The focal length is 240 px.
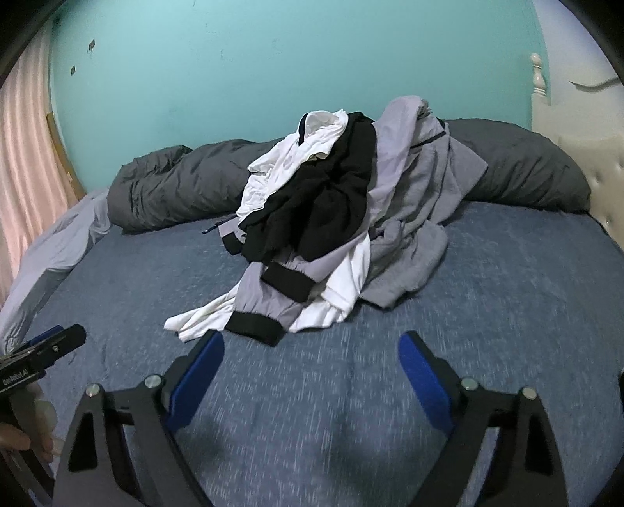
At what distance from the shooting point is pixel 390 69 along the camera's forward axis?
612 mm

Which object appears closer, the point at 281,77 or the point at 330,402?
the point at 330,402

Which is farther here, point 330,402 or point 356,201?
point 356,201

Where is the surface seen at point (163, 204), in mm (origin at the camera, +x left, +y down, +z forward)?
(471, -200, 632)

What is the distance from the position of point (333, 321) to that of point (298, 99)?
2.709 ft

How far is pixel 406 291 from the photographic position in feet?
1.212

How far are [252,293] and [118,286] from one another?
0.466 meters

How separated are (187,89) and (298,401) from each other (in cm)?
117.9

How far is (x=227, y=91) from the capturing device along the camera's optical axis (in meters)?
0.731

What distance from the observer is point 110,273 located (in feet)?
1.839

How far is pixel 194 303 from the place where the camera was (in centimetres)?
41.7

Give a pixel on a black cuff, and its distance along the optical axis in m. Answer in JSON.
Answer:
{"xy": [254, 326], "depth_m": 0.344}

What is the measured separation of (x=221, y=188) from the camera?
60.2 cm

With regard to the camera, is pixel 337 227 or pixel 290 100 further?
pixel 290 100

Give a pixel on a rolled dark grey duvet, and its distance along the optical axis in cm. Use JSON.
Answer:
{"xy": [168, 187], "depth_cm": 61.3}

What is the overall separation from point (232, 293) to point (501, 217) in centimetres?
65.3

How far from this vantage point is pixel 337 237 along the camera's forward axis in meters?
0.366

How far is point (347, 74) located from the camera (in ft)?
2.154

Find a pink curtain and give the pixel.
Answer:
(23, 164)

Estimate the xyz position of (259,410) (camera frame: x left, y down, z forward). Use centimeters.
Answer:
(6.7, 18.1, 25.9)
